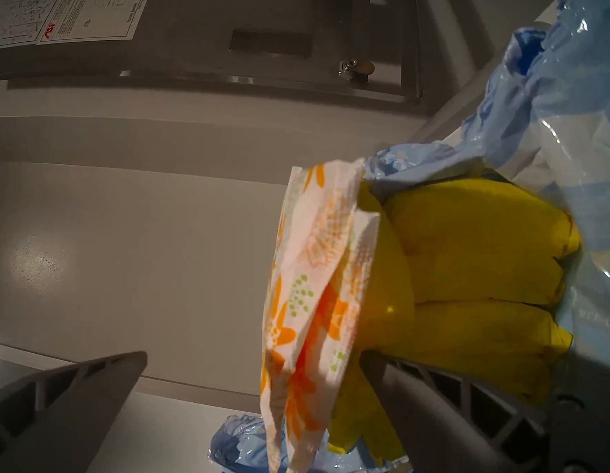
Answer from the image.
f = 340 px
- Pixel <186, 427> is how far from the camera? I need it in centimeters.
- Approx. 203.3 centimeters
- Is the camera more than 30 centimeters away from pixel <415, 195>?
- No
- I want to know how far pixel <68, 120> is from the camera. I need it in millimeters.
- Approx. 426 millimeters
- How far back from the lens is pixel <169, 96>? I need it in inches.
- Approx. 16.5 inches
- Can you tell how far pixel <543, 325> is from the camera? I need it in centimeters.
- Approx. 13.9 centimeters
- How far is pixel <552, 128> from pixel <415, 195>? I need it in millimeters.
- Approx. 57 millimeters
